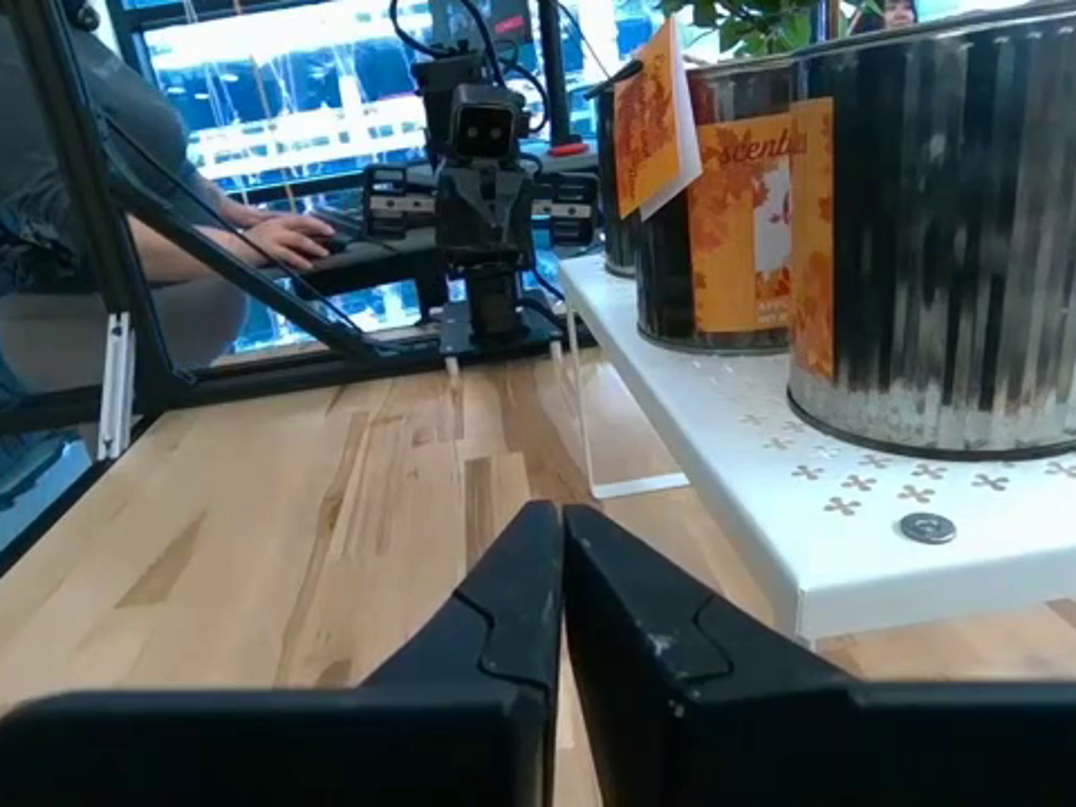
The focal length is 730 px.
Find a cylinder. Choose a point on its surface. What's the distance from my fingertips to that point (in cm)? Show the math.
Where the fingertips would meet: at (571, 529), depth ≈ 10.9 cm
Cylinder: at (713, 256), depth ≈ 23.8 cm
Forward = object depth - fingertip depth = 23.8 - 10.9 = 12.9 cm
Right of the fingertips ≈ 5.9 cm
Down from the fingertips ≈ -6.7 cm
Straight-line distance = √(forward² + right² + down²) = √(12.9² + 5.9² + (-6.7)²) = 15.7 cm
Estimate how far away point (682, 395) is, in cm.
22.3
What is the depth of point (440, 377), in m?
0.743
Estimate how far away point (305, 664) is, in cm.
36.7
